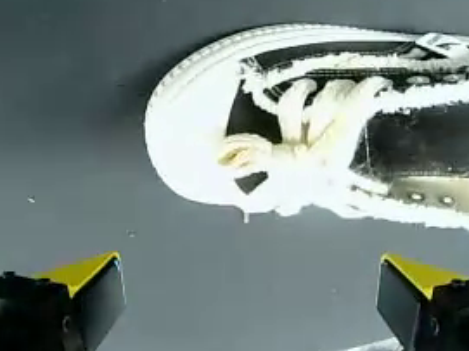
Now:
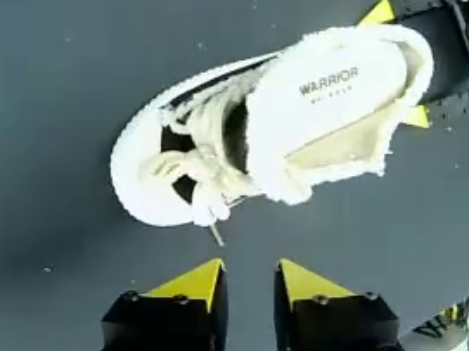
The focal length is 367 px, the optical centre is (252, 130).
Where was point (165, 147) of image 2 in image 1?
[240, 123]
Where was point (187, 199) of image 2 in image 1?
[246, 189]
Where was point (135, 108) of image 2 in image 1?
[199, 41]
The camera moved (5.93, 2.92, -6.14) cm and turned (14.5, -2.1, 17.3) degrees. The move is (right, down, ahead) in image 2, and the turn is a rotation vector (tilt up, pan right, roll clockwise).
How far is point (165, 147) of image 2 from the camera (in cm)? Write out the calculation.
Same point in image 1: (240, 123)
Lens distortion: small
Without the rotation = (240, 123) rotated by (-14.5, 2.1, -17.3) degrees = (266, 218)
Shift in x = 266 - 165 = 101 px
Pixels from centre = 266 - 252 = 14 px
Depth = (focal length · move right - pixels from centre · move ahead) / shift = (367 · 5.93 - 14 · (-6.14)) / 101 = (2176.31 - (-85.96)) / 101 = 2262.27 / 101 = 22.4 cm
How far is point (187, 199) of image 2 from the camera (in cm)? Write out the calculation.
Same point in image 1: (246, 189)
Lens distortion: small
Without the rotation = (246, 189) rotated by (-14.5, 2.1, -17.3) degrees = (293, 286)
Shift in x = 293 - 187 = 106 px
Pixels from centre = 293 - 252 = 41 px
Depth = (focal length · move right - pixels from centre · move ahead) / shift = (367 · 5.93 - 41 · (-6.14)) / 106 = (2176.31 - (-251.74)) / 106 = 2428.05 / 106 = 22.9 cm
